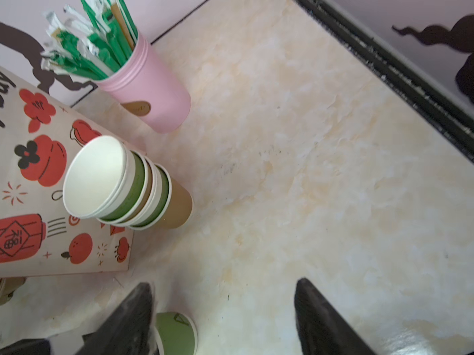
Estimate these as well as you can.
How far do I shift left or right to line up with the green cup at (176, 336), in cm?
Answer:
left by 5.2 cm
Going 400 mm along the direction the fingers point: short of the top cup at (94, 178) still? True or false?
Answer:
false
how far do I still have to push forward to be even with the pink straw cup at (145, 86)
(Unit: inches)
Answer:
12.3 in
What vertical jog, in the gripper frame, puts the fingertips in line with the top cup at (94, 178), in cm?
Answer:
down by 4.2 cm
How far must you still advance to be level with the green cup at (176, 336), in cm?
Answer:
9.2 cm
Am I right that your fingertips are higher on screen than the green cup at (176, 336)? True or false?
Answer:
true
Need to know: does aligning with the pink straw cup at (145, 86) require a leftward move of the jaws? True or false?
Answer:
true
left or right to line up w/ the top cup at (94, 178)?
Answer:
left
